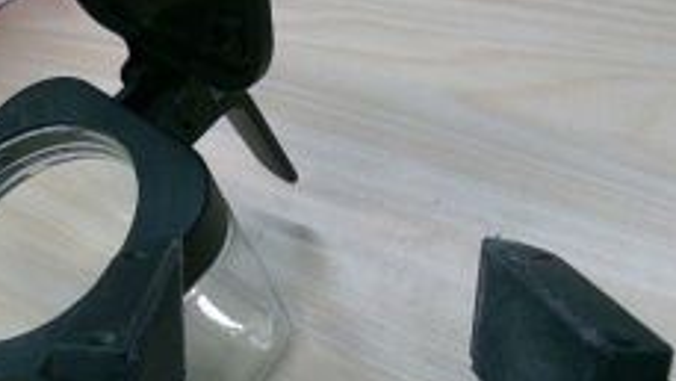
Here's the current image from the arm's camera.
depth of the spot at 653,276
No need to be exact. It's 0.19 metres away.
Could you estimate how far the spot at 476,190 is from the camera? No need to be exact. The camera is 0.22 metres from the spot at 476,190.
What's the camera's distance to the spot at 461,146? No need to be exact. Close to 0.23 metres.
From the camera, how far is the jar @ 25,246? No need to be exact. 0.24 metres.
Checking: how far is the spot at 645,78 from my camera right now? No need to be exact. Roughly 0.23 metres.
